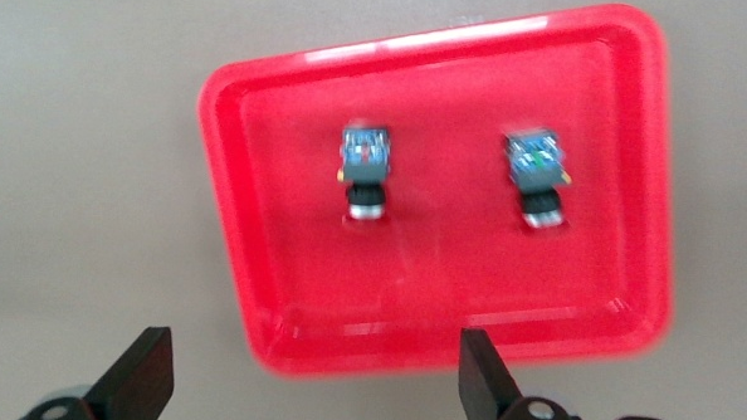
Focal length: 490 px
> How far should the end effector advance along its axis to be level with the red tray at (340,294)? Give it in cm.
I'd say 24.5 cm.
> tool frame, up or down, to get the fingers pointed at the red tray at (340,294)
It's down.
